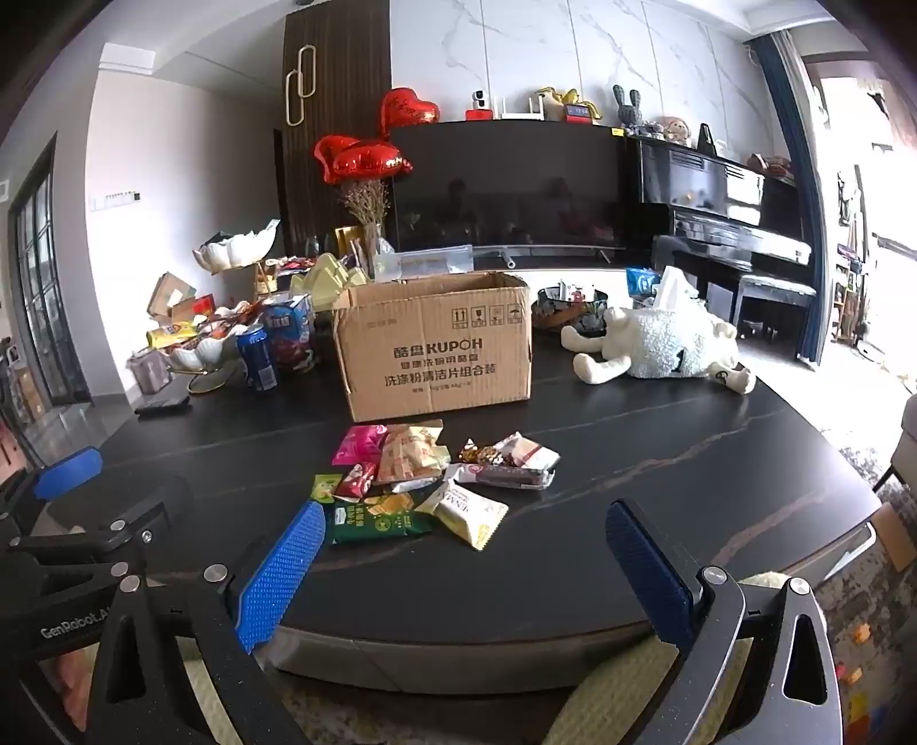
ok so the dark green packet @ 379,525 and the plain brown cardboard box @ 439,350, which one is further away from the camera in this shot plain brown cardboard box
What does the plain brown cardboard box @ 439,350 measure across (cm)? 23.2
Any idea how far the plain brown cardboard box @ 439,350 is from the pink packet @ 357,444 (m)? 0.143
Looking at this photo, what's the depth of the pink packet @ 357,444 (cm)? 36.3
